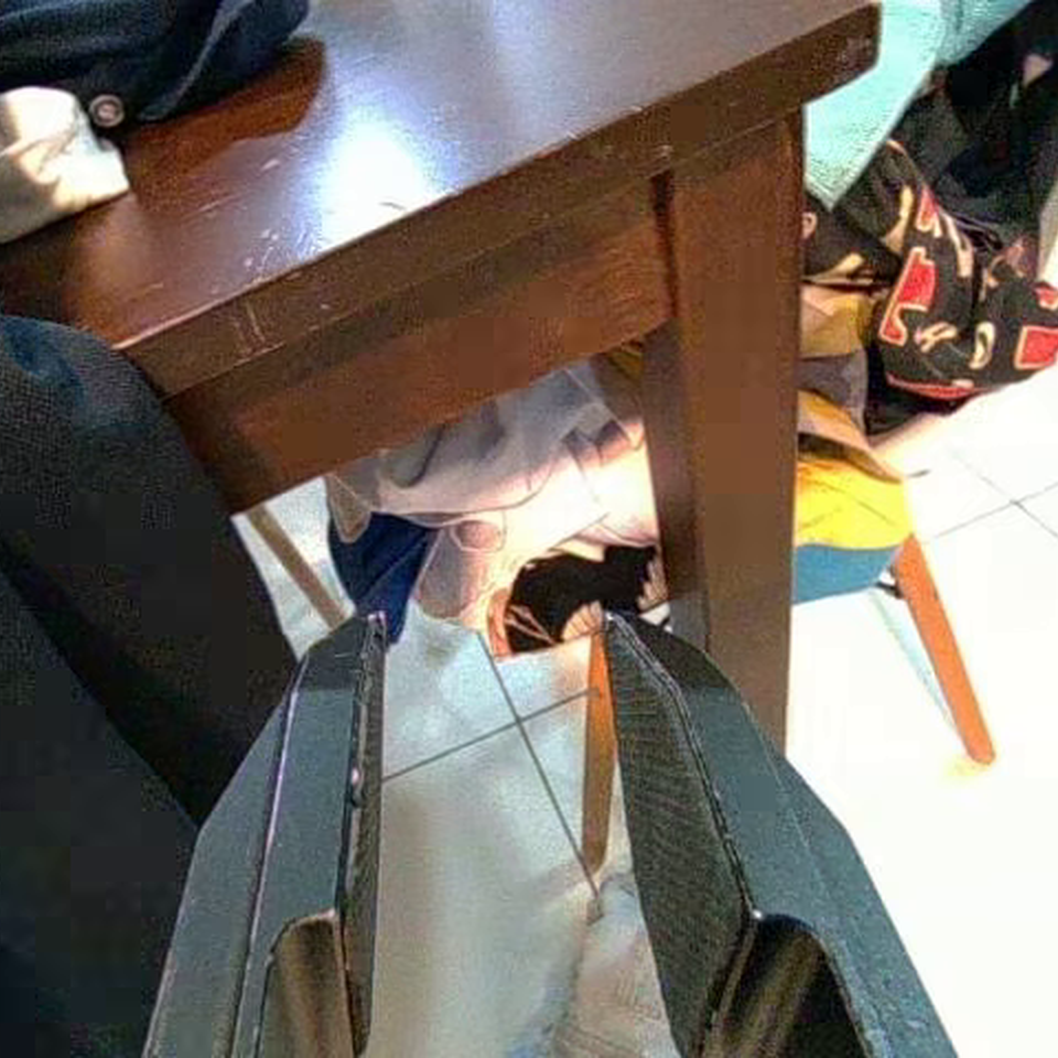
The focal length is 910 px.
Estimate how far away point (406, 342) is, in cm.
26.2
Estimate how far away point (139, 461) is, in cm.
21.8
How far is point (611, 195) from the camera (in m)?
0.25
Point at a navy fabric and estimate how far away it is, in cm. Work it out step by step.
Location: (382, 563)
Opposite edges: (332, 558), (414, 586)
Size in the image = √((414 − 332)² + (586 − 558)²) = 87 px
Physical size ≈ 5.2 cm
Depth = focal length × physical size / size in the image = 910 × 5.2 / 87 = 54.4 cm
